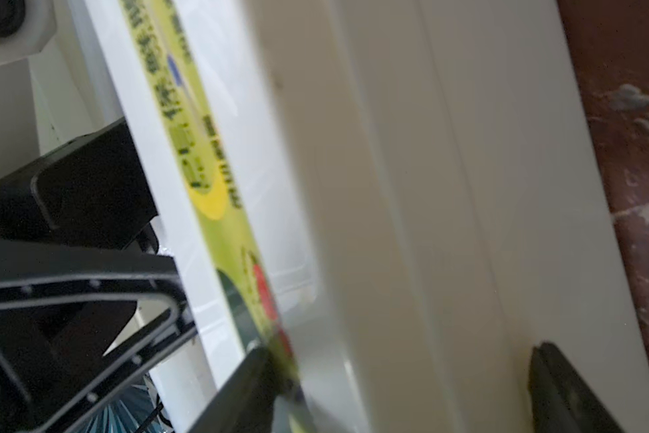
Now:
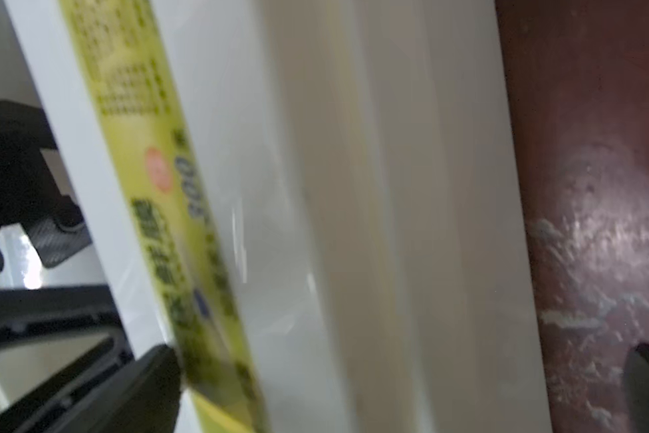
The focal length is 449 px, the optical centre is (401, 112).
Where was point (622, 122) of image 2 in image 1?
out of view
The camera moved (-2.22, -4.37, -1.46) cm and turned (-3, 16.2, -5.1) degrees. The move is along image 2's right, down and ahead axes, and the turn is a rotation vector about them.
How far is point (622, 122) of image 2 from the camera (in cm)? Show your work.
In image 1: out of view, so can't triangulate
Depth by eye ≈ 13.2 cm
